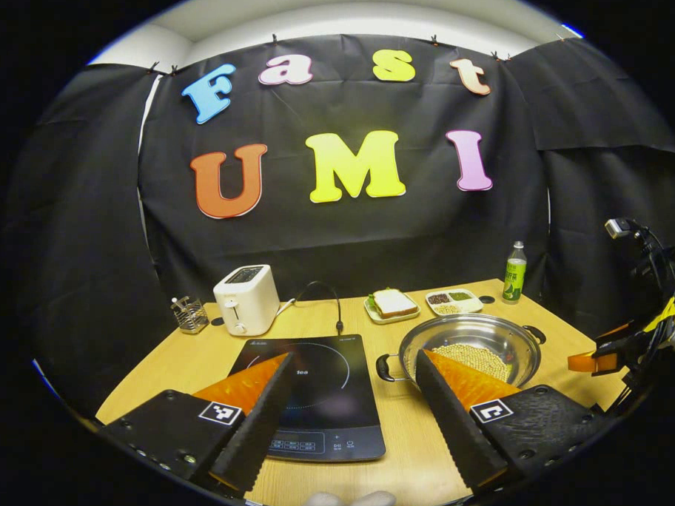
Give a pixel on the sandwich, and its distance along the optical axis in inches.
[393, 304], 24 in

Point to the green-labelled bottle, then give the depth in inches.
[514, 273], 20 in

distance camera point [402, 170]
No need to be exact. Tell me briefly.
Close to 31 in.

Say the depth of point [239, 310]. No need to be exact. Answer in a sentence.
It's about 21 in away.

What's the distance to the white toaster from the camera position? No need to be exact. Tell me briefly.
21 in.

